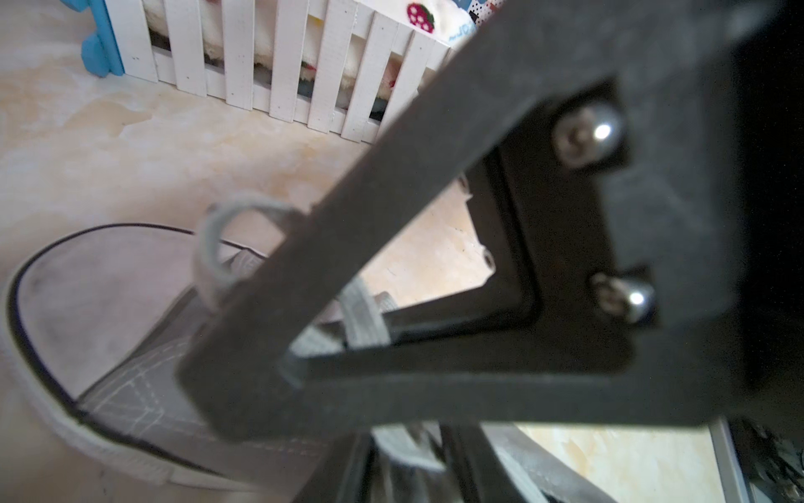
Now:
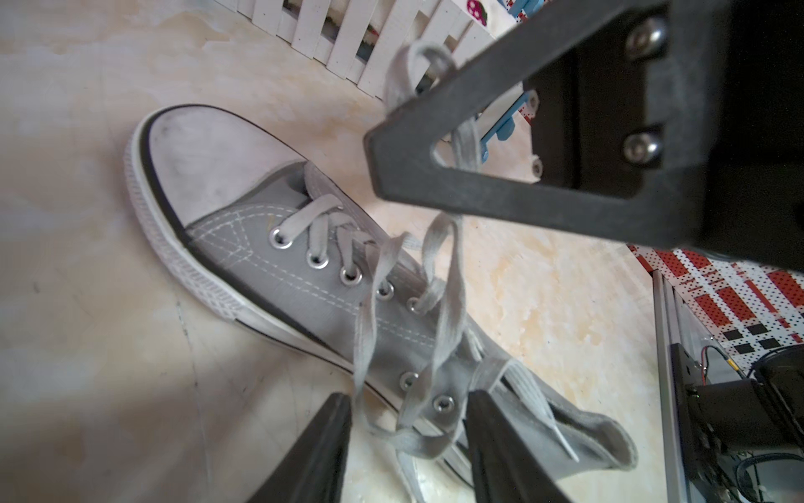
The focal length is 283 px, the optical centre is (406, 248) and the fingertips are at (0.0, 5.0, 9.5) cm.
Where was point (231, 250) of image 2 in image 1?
[136, 417]
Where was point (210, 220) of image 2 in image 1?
[103, 386]
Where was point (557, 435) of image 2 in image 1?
out of view
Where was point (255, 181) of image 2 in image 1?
[159, 315]
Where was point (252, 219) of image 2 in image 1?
[159, 368]
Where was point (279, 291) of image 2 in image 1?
[207, 449]
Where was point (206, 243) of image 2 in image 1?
[104, 415]
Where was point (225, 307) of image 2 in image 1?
[152, 475]
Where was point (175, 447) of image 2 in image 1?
out of view
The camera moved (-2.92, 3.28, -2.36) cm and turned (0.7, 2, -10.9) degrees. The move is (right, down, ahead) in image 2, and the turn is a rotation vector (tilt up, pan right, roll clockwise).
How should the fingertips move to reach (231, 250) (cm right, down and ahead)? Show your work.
Same point in image 1: (136, 417)
Lens distortion: small
Without the rotation = (136, 417) rotated by (-0.7, -2, 10.9) degrees = (86, 370)
Shift in x = 86 − 231 = -145 px
Pixels from centre = 86 − 406 = -320 px
Depth = (focal length × move right − pixels from centre × move ahead) ÷ shift = (283 × (-2.92) − (-320) × (-2.36)) ÷ (-145) = (-826.36 − 755.2) ÷ (-145) = -1581.56 ÷ (-145) = 10.9 cm
Right of the camera = (x − centre x) × depth ÷ focal length = (231 − 406) × 10.9 ÷ 283 = -6.7 cm
Down from the camera = (y − centre y) × depth ÷ focal length = (250 − 248) × 10.9 ÷ 283 = 0.1 cm
Offset = (right, down, depth) − fingertips = (-6.7, 0.1, 10.9) − (0.0, 5.0, 9.5) = (-6.7, -4.9, 1.4) cm
Would the fingertips close on that exact spot? no
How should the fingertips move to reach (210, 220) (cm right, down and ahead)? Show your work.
Same point in image 1: (103, 386)
Lens distortion: small
Without the rotation = (103, 386) rotated by (-0.7, -2, 10.9) degrees = (57, 332)
Shift in x = 57 − 210 = -153 px
Pixels from centre = 57 − 406 = -349 px
Depth = (focal length × move right − pixels from centre × move ahead) ÷ shift = (283 × (-2.92) − (-349) × (-2.36)) ÷ (-153) = (-826.36 − 823.64) ÷ (-153) = -1650 ÷ (-153) = 10.8 cm
Right of the camera = (x − centre x) × depth ÷ focal length = (210 − 406) × 10.8 ÷ 283 = -7.5 cm
Down from the camera = (y − centre y) × depth ÷ focal length = (220 − 248) × 10.8 ÷ 283 = -1.1 cm
Offset = (right, down, depth) − fingertips = (-7.5, -1.1, 10.8) − (0.0, 5.0, 9.5) = (-7.5, -6.1, 1.3) cm
Would the fingertips close on that exact spot? no
